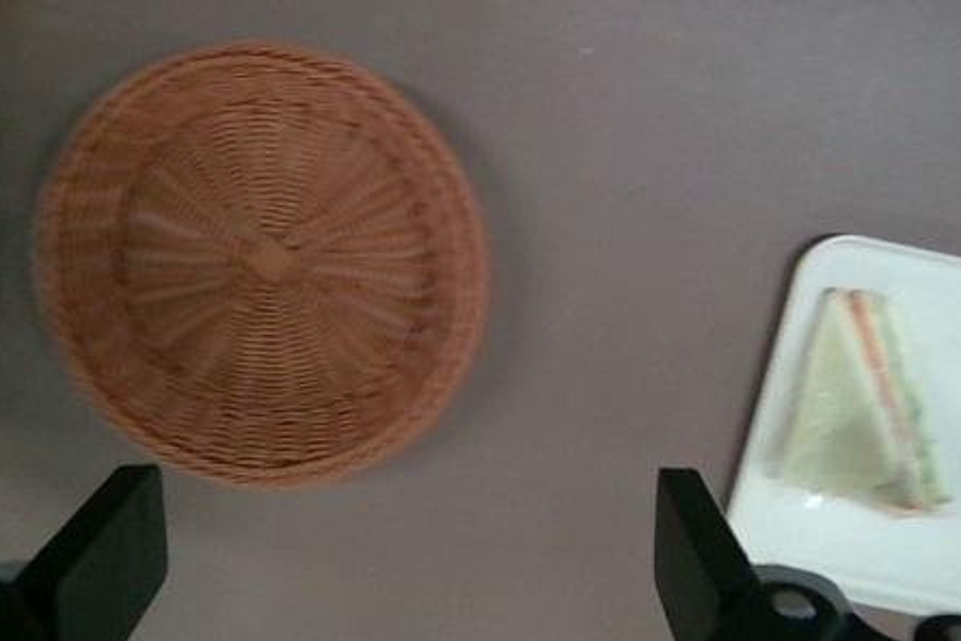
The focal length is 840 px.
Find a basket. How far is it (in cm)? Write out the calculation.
Position in the image: (264, 244)
Edge pixels: (35, 265), (486, 265)
Size in pixels = 486 - 35 = 451 px
Actual size ≈ 29.6 cm
Distance = focal length * actual size / size in pixels = 840 * 29.6 / 451 = 55.1 cm
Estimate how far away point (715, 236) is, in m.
0.575
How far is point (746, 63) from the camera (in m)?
0.557
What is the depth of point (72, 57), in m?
0.571
